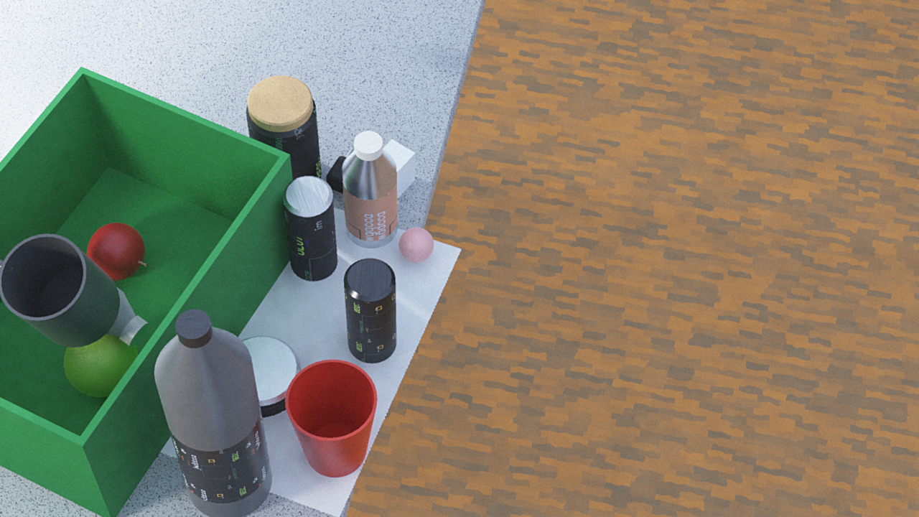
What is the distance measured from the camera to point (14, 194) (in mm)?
1612

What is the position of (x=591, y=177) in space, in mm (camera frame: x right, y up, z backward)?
(250, 153, -2887)

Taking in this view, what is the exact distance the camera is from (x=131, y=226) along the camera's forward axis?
168.3 cm

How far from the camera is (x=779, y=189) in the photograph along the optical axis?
288.2cm

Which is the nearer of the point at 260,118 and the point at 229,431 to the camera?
the point at 229,431

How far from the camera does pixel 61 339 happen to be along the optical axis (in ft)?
4.890

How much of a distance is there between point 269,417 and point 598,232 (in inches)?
51.53

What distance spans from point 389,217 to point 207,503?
15.03 inches

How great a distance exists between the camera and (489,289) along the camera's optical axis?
8.998ft

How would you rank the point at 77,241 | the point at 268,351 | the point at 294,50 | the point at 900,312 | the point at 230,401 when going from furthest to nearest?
the point at 900,312 → the point at 294,50 → the point at 77,241 → the point at 268,351 → the point at 230,401

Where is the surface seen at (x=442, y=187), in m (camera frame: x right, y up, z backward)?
(-0.032, 0.134, -2.866)

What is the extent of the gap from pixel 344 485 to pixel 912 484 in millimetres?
1322

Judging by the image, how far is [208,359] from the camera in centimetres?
132.9

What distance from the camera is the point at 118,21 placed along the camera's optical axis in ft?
6.283

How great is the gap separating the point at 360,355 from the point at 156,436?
0.232 metres

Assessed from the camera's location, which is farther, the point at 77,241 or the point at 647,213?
the point at 647,213

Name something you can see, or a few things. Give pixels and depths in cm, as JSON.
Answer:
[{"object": "jar", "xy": [286, 121], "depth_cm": 165.1}, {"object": "bottle", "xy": [214, 417], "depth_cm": 136.3}]

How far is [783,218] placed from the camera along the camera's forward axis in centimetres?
284.5
